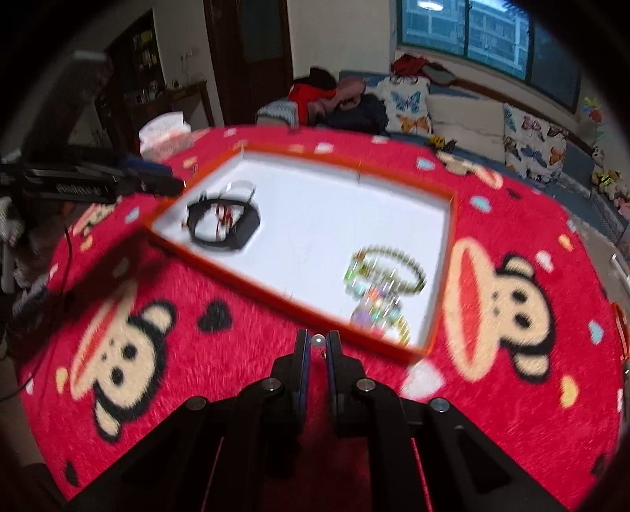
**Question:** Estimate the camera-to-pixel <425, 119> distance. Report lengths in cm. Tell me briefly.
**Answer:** It's about 123.6 cm away.

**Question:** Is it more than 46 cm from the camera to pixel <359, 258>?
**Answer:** No

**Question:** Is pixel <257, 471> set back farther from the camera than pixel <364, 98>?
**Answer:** No

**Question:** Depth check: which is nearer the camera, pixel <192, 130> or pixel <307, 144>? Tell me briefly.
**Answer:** Pixel <307, 144> is closer.

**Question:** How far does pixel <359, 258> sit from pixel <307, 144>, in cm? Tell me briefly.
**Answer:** Around 27.1 cm.

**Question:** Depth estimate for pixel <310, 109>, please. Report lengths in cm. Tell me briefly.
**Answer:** Its depth is about 116.0 cm.

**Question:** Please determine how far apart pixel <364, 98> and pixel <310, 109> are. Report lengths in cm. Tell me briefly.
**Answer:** About 36.2 cm apart.

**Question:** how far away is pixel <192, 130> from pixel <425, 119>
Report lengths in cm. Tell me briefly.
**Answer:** The distance is about 252.0 cm.

